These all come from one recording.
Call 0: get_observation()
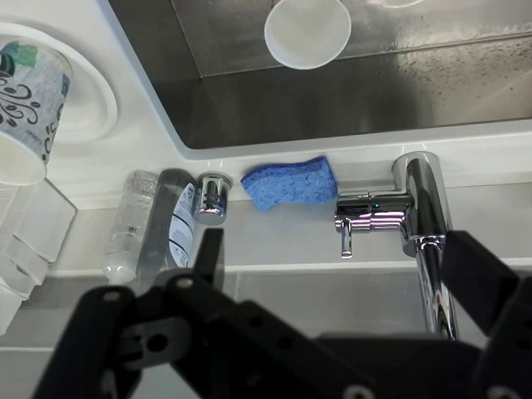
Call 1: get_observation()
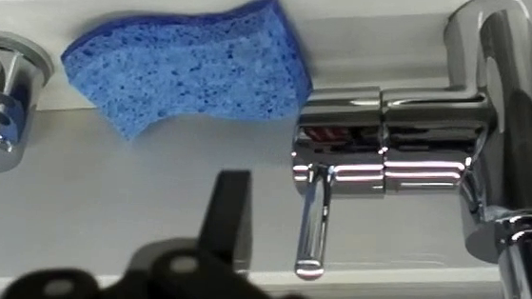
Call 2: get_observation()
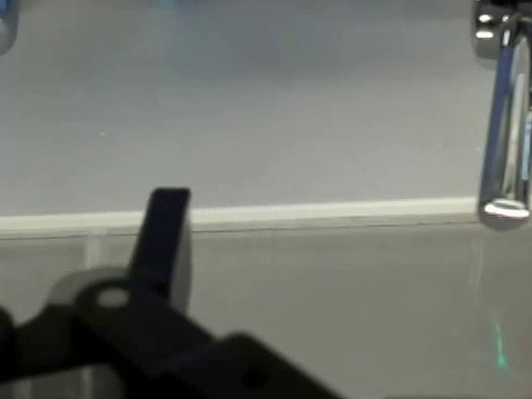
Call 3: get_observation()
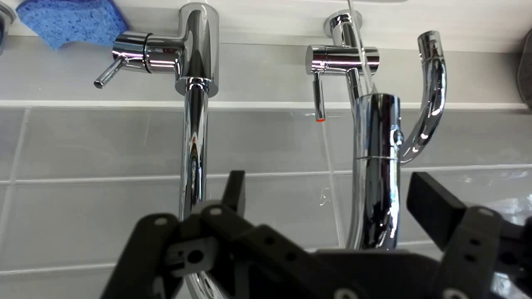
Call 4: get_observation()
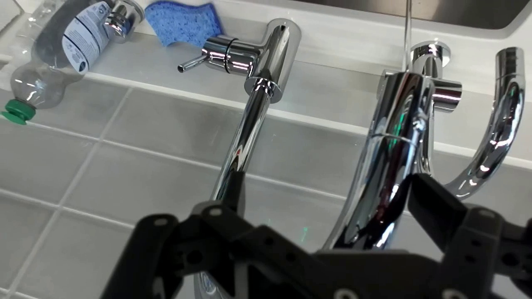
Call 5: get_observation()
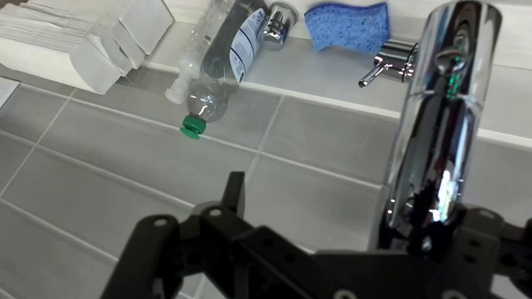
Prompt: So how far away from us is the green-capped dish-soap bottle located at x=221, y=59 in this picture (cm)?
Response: 41.1

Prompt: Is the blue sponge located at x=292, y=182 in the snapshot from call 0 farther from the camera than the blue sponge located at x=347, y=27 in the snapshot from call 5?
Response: Yes.

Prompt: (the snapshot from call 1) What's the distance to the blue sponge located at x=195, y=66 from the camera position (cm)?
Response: 33.9

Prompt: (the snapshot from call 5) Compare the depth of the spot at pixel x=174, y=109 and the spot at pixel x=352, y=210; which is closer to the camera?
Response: spot at pixel x=352, y=210

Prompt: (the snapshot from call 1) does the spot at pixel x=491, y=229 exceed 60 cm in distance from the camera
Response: No.

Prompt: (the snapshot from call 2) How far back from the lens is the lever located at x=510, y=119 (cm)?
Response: 17.5

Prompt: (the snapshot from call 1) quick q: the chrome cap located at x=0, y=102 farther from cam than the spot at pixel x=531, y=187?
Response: Yes.

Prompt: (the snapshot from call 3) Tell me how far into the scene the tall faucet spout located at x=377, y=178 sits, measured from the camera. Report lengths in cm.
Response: 18.1

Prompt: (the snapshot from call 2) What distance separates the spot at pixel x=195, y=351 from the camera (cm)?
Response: 9.8

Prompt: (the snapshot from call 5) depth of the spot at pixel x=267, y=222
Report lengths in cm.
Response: 39.6

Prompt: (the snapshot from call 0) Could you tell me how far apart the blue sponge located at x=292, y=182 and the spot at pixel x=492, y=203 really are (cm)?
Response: 24.4

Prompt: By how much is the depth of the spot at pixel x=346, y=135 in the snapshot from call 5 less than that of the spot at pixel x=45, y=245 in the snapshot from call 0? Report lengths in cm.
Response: 12.9

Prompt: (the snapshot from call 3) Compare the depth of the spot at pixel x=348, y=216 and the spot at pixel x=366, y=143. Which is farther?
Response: spot at pixel x=348, y=216

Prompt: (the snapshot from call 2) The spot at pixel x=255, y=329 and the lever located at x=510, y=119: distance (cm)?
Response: 11.5

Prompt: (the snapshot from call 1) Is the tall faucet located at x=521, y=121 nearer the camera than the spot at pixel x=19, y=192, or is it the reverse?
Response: tall faucet located at x=521, y=121

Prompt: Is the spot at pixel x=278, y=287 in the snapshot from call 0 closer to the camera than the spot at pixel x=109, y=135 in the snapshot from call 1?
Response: No.

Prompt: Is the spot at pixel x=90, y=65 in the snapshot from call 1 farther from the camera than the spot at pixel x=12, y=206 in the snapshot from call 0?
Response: No.

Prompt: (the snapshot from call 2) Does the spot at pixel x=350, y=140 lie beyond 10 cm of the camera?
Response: Yes.

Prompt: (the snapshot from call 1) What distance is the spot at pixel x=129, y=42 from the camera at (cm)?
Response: 32.5

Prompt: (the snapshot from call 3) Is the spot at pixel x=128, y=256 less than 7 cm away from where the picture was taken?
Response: No.

